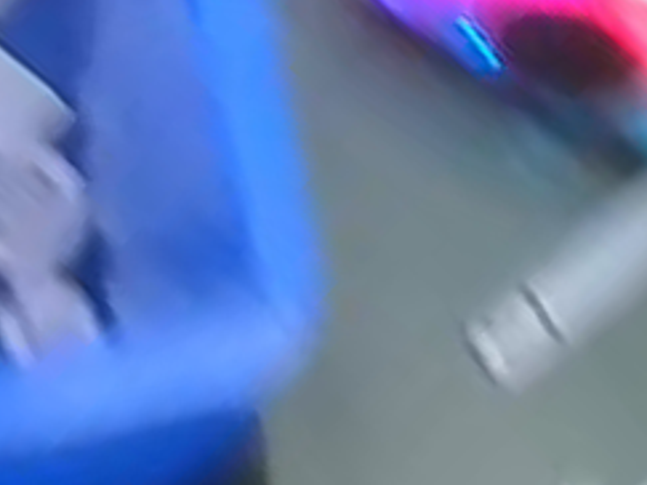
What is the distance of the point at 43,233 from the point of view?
0.744 m

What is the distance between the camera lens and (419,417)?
51.1cm

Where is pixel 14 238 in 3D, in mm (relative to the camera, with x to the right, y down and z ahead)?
(-132, -2, 745)

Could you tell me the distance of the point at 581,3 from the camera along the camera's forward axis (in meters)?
0.484

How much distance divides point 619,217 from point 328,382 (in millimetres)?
103

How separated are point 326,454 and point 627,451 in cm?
8.7

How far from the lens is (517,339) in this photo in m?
0.520

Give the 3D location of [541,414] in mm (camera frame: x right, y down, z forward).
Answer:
(63, 49, 517)

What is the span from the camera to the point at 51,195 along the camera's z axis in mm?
746

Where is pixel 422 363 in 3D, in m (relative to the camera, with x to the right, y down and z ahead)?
(0.028, 0.035, 0.514)

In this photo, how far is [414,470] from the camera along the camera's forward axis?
1.668 feet

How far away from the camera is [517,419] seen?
51.5 cm

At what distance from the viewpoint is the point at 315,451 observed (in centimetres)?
50.4

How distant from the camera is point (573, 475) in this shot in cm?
51.4
